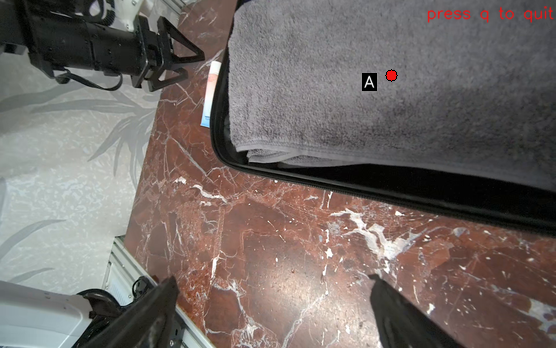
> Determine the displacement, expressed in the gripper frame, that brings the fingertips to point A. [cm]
10 right / 8 up / 11 forward
